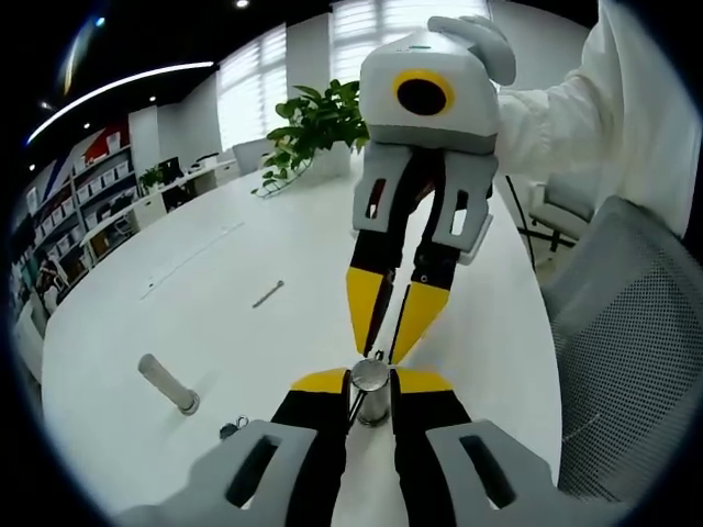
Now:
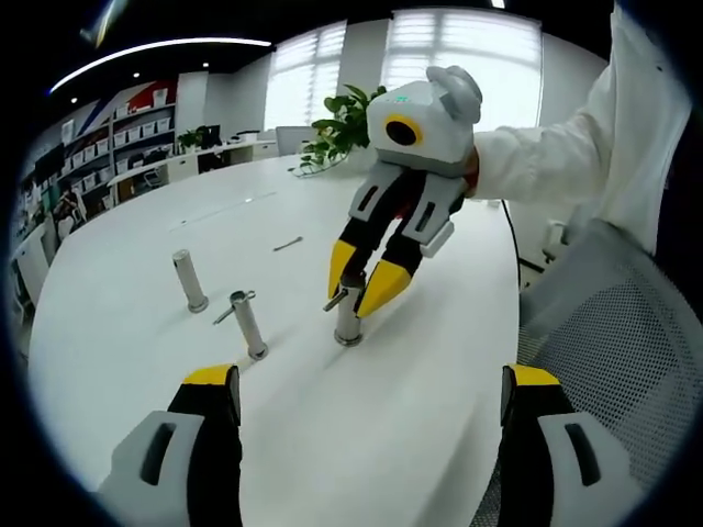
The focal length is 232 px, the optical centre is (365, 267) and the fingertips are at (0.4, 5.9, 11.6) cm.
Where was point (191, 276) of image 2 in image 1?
[166, 379]
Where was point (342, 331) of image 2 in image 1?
[364, 413]
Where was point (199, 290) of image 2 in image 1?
[183, 390]
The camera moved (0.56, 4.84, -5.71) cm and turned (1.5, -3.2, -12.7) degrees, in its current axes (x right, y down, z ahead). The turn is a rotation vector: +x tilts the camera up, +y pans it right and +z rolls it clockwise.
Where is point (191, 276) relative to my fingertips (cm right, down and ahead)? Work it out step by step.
Same point in image 1: (166, 379)
Lens distortion: too large to triangulate
Depth by eye ≈ 18.1 cm
Right of the camera ≈ -17.2 cm
Down from the camera ≈ 0.8 cm
Offset = (right, down, depth) - fingertips = (-17.2, 0.8, 18.1) - (0.4, 5.9, 11.6) = (-17.6, -5.1, 6.5) cm
Would the fingertips close on that exact spot? no
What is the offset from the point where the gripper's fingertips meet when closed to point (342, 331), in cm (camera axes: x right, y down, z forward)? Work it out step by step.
Same point in image 1: (364, 413)
Lens distortion: too large to triangulate
Depth by eye ≈ 19.3 cm
Right of the camera = (x - centre x) · depth / focal length = (342 - 365) · 19.3 / 232 = -1.9 cm
Down from the camera = (y - centre y) · depth / focal length = (331 - 267) · 19.3 / 232 = 5.3 cm
Offset = (right, down, depth) - fingertips = (-1.9, 5.3, 19.3) - (0.4, 5.9, 11.6) = (-2.3, -0.6, 7.7) cm
Would the fingertips close on that exact spot? no
